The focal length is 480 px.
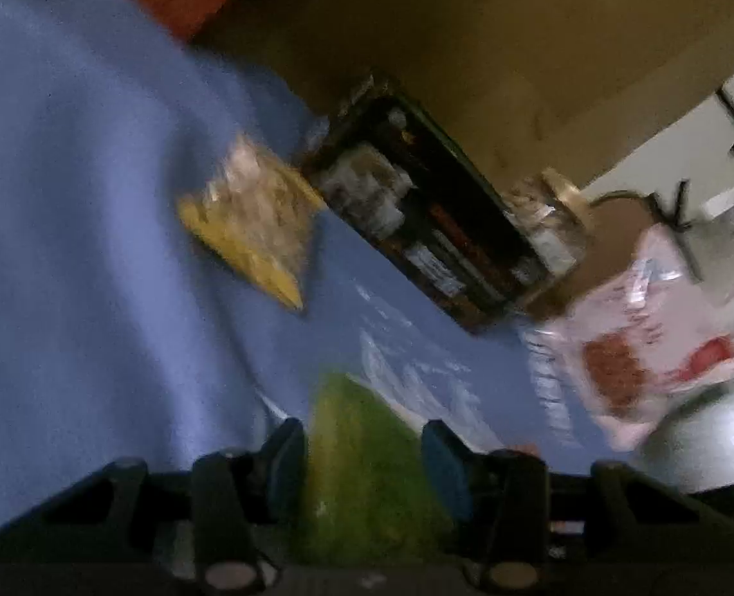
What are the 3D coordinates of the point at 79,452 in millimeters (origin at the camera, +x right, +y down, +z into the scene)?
(-69, 36, 96)

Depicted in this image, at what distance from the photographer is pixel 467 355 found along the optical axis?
0.34 meters

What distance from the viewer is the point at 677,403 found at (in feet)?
2.35

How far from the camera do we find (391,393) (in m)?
0.22

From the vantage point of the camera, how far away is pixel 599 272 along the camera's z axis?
0.58m

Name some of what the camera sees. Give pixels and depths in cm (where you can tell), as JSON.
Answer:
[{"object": "green snack packet", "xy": [360, 478]}, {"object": "cardboard panel", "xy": [521, 8], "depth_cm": 38.4}, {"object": "glass jar", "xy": [553, 220]}, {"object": "pink-white bag", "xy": [637, 343], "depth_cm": 52.7}, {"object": "yellow snack packet", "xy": [257, 227], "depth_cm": 19.2}, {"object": "dark box", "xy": [424, 207], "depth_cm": 31.0}]

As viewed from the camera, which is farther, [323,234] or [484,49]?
[484,49]

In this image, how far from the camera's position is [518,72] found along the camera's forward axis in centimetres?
42.9

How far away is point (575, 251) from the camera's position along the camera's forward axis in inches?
18.48

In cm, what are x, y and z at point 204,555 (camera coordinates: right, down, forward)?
(-2.5, 3.9, 6.3)

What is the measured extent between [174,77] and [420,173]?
6.34 inches

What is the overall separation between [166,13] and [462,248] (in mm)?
264

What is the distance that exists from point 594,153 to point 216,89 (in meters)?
0.42

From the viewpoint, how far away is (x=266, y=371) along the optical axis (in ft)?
0.55

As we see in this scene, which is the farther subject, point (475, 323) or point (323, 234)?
point (475, 323)

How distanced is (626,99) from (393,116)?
33.9 centimetres

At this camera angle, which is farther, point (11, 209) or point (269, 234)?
point (269, 234)

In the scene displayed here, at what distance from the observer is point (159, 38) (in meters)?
0.25
